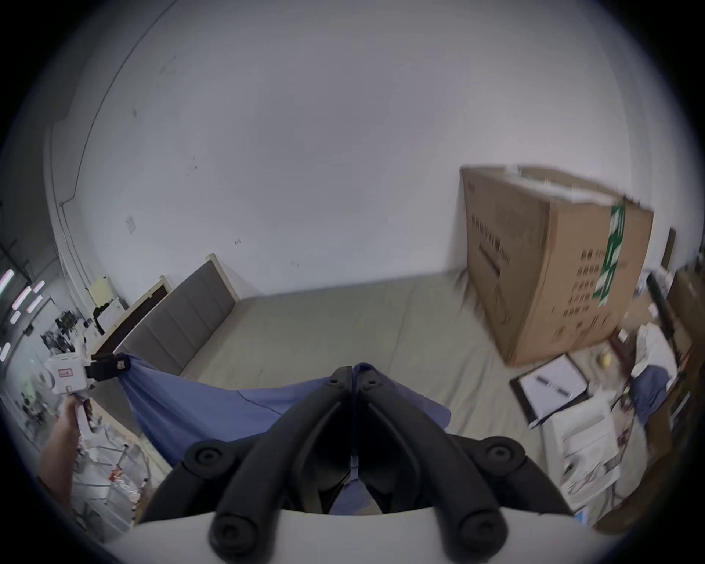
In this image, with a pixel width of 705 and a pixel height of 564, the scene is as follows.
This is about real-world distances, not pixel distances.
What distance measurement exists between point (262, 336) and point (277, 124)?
102.9 cm

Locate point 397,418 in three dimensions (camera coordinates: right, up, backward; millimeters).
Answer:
(17, -49, -64)

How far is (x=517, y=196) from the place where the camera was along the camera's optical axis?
14.35 inches

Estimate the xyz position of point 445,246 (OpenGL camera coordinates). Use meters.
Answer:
(0.464, 0.177, -0.967)

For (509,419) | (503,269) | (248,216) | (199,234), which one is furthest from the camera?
(199,234)

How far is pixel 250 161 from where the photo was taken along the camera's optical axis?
868 mm

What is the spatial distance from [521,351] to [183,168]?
187.2 centimetres

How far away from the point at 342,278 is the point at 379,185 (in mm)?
537

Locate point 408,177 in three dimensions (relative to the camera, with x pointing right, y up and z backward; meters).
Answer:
(0.249, 0.458, -0.822)

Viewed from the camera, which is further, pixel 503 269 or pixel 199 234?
pixel 199 234

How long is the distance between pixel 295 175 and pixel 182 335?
1.057 m

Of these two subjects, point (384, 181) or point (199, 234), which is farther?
point (199, 234)

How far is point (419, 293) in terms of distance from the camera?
0.930 metres

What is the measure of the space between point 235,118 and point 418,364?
54.05 inches

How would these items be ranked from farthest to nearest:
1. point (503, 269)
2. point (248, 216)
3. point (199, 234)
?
point (199, 234)
point (248, 216)
point (503, 269)

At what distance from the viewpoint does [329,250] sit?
3.566 ft

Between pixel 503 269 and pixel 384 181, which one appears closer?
pixel 503 269

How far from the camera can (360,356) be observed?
71.5 centimetres

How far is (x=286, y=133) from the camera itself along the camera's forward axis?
0.776 metres

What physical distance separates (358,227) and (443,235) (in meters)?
0.417

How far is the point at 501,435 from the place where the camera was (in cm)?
34.6

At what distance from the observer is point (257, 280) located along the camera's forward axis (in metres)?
1.287

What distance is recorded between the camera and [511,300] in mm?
484
